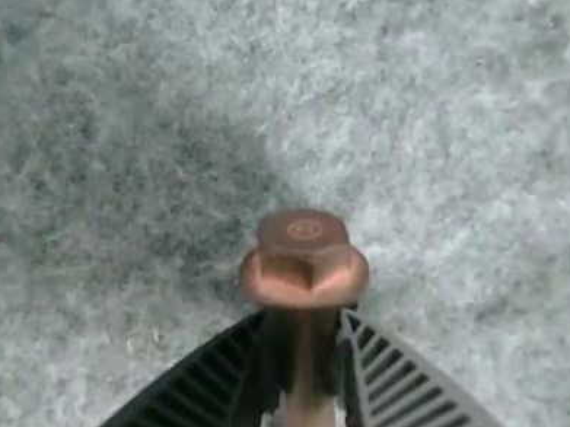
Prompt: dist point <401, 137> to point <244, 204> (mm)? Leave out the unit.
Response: 34

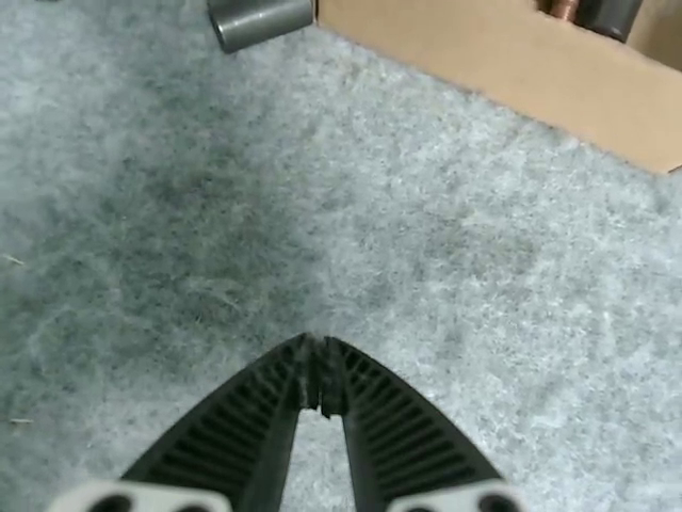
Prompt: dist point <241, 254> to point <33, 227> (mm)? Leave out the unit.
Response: 66

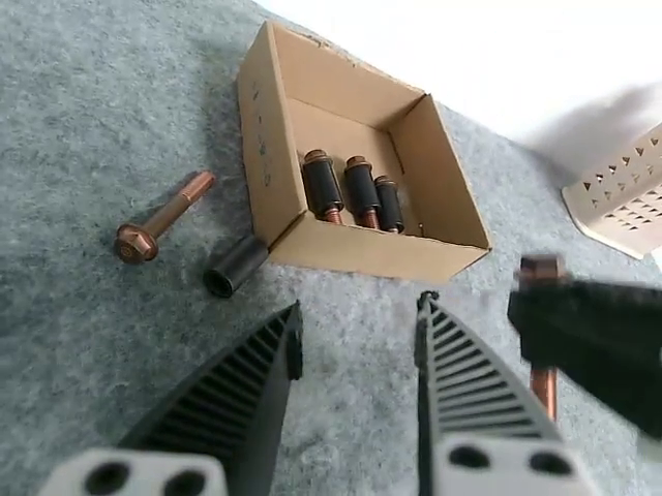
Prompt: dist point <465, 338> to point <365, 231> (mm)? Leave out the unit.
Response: 147

